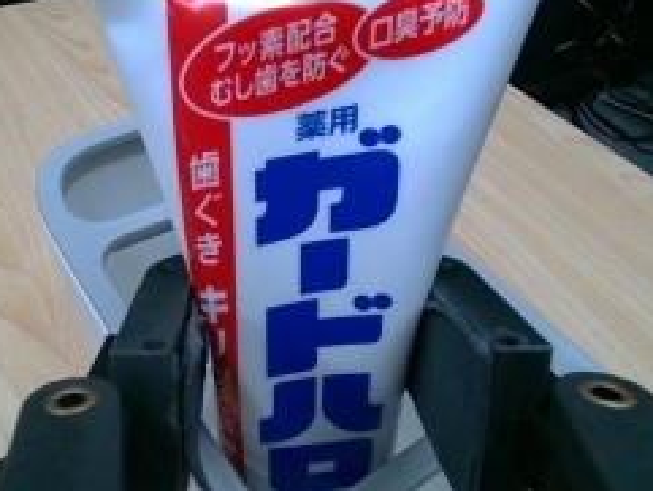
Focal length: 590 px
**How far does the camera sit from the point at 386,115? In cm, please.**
about 6 centimeters

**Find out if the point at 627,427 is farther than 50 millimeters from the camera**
yep

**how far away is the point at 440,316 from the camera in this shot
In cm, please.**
about 8 centimeters

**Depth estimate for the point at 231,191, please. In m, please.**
about 0.07 meters

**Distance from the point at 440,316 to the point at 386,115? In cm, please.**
about 3 centimeters

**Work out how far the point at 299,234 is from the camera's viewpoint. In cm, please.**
about 7 centimeters

